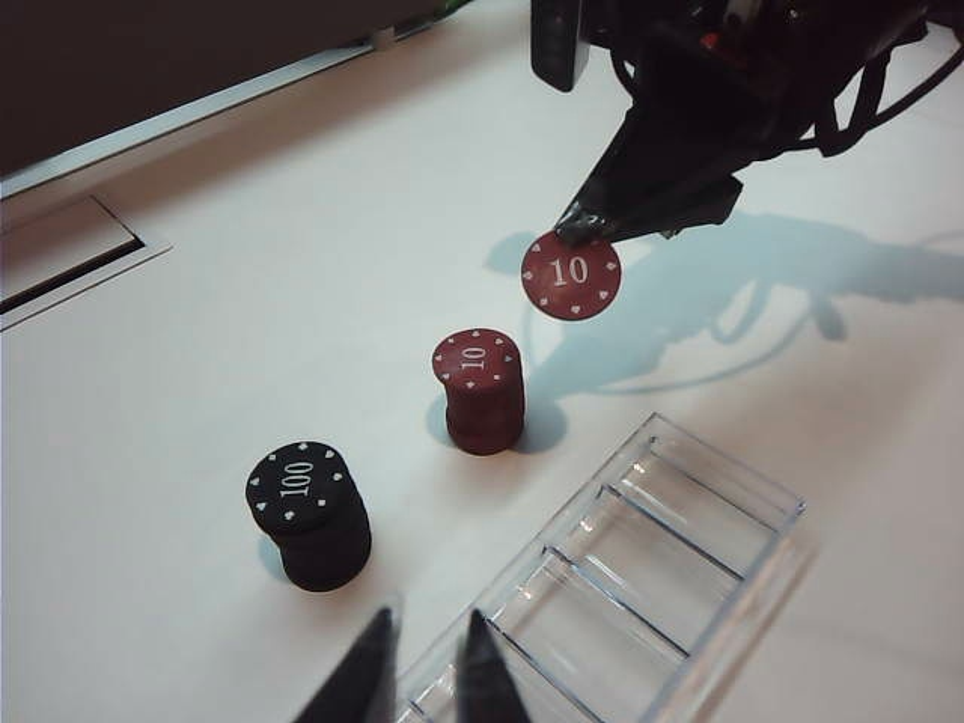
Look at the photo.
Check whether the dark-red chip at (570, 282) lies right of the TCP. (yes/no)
Yes
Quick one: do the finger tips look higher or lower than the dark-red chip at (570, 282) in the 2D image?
Lower
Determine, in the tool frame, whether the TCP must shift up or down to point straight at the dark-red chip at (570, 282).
down
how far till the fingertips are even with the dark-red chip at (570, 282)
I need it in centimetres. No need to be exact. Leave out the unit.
18
